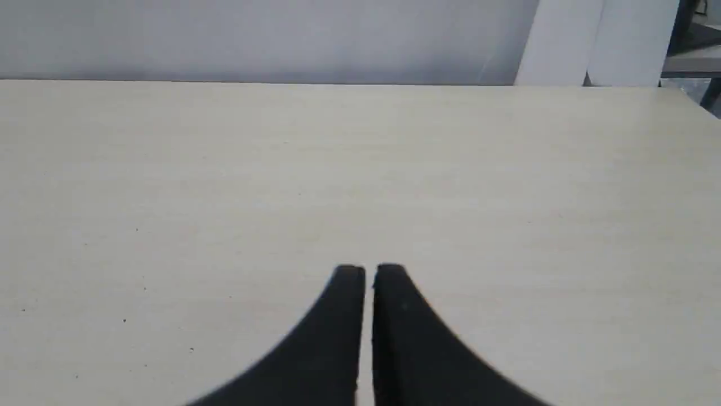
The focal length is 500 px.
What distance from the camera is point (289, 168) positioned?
49.6 cm

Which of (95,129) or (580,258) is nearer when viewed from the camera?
(580,258)

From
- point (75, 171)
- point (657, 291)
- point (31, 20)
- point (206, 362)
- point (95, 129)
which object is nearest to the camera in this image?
point (206, 362)

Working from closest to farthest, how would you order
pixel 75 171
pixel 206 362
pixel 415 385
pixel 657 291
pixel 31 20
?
pixel 415 385 < pixel 206 362 < pixel 657 291 < pixel 75 171 < pixel 31 20

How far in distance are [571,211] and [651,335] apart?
142mm

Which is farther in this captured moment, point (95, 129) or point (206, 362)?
point (95, 129)

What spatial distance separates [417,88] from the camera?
688mm

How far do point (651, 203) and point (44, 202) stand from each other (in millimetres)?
542

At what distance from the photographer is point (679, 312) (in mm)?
356

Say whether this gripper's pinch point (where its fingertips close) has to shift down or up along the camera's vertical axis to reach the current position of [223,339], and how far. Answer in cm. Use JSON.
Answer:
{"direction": "down", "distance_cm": 6.7}

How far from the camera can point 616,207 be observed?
465mm

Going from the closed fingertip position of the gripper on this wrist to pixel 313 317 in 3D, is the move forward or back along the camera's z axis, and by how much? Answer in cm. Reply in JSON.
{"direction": "back", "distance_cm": 3.2}

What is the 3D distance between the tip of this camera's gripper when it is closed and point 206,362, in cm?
21.8

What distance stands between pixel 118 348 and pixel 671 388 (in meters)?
0.333

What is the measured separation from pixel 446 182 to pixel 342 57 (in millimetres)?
290

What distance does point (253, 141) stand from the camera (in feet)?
1.771

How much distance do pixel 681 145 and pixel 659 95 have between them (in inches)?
6.35

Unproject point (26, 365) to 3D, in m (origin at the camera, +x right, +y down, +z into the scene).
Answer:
(-0.195, 0.102, 0.294)

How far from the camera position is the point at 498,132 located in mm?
583

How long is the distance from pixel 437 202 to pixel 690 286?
20.2cm

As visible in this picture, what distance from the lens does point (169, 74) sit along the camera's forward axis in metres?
0.686

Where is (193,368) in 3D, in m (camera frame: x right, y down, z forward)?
(-0.099, 0.105, 0.299)

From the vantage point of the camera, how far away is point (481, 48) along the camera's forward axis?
69.7 centimetres

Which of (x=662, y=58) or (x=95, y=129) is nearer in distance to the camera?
(x=95, y=129)

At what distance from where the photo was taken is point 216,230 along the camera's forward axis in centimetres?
40.8

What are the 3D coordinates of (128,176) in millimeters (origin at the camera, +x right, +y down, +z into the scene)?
(-216, -13, 471)

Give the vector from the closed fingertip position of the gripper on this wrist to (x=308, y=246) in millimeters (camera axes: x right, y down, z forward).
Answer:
(-43, 18, 276)
